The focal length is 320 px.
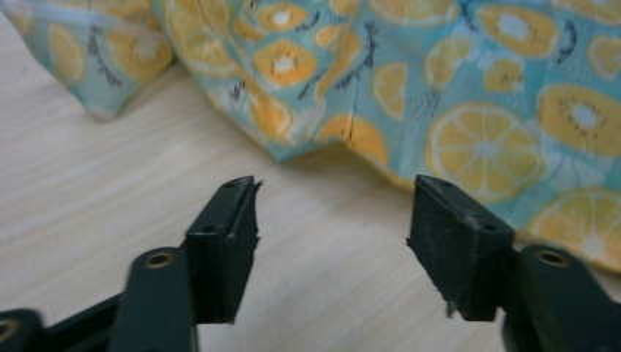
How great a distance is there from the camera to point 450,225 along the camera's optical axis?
8.0 cm

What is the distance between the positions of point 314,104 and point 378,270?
96 millimetres

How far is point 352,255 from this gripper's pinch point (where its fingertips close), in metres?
0.050

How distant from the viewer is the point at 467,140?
177 mm

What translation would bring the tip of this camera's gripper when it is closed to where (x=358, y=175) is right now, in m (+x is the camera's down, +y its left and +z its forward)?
(-0.008, -0.017, 0.065)

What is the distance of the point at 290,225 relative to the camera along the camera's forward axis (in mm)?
159

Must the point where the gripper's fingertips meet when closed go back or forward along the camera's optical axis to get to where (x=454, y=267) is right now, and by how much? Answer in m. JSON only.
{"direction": "back", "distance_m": 0.035}

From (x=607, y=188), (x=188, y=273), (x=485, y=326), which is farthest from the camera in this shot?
(x=607, y=188)

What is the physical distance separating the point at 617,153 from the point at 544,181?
4.7 cm

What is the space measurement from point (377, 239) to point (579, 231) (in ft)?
0.352

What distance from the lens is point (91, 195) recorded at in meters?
0.162

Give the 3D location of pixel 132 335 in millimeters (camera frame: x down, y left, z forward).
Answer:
(25, 28, 50)

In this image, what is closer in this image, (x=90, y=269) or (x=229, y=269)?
(x=229, y=269)

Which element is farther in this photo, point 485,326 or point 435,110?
point 435,110

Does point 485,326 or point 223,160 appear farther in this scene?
point 223,160

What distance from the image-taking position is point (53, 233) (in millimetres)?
149

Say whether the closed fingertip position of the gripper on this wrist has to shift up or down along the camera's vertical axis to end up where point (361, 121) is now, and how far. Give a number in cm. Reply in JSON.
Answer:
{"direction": "up", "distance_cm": 3.8}

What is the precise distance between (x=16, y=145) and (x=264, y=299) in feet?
0.546

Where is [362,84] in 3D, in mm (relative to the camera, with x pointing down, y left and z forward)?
(-51, -29, 178)

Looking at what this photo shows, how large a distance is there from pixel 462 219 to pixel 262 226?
0.102 meters

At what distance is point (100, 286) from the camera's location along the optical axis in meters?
0.137

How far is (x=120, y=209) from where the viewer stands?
15.9 centimetres

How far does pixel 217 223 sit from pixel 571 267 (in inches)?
2.93

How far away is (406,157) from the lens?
0.570 ft

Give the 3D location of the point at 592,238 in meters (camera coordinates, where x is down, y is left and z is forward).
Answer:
(0.032, -0.145, 0.162)

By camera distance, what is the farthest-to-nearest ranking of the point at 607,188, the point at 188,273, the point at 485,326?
the point at 607,188 > the point at 485,326 > the point at 188,273

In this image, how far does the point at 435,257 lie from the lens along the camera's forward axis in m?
0.087
